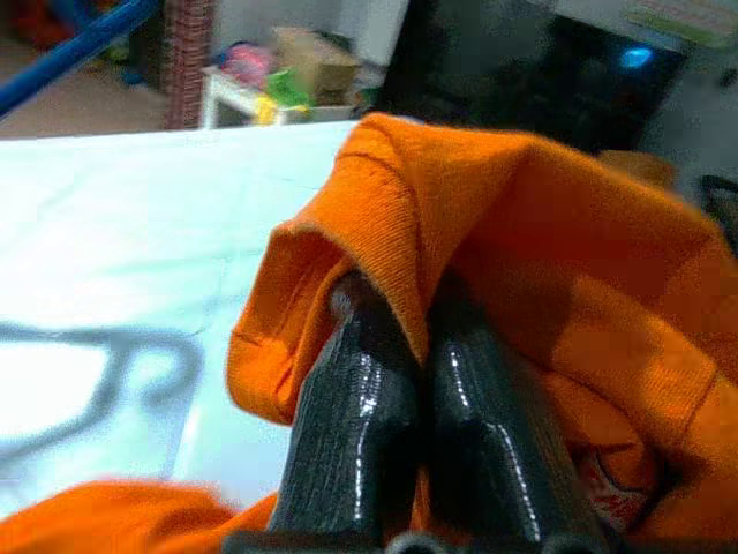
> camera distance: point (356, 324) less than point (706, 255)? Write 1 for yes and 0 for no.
1
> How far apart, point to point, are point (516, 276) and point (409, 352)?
Best guess: 38 mm.
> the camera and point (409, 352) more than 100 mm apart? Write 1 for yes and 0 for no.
0
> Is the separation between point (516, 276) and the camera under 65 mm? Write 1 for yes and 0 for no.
0
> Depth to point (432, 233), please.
The depth is 71 mm.
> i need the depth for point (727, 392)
Around 80 mm.
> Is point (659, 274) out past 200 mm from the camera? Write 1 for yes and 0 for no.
0
